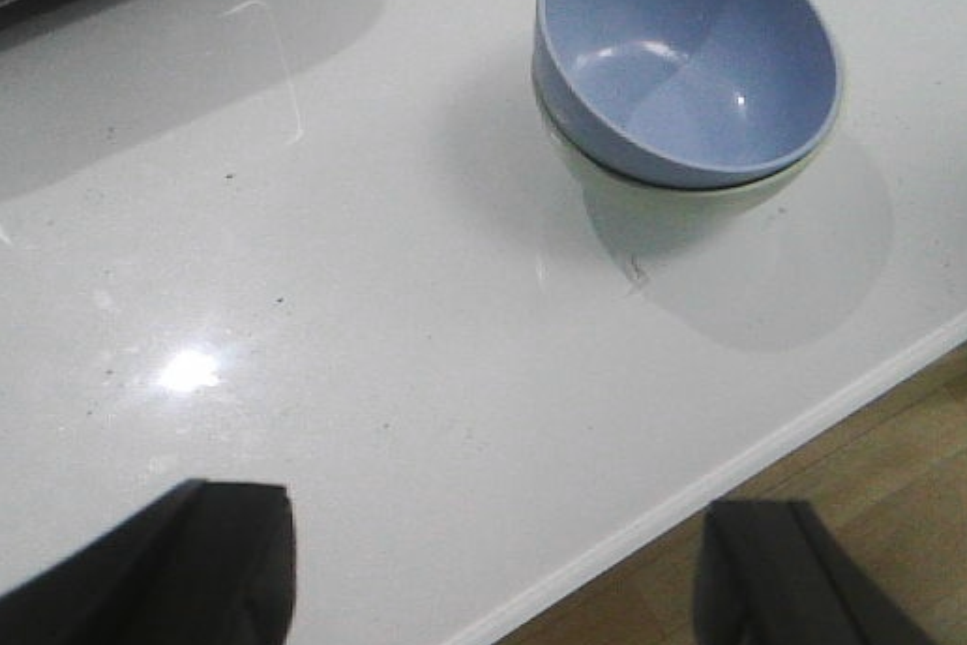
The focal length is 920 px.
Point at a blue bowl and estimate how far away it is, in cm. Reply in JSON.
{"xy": [686, 66], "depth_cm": 43.8}
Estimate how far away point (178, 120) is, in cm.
46.3
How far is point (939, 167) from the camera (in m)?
0.44
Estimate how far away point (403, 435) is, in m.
0.39
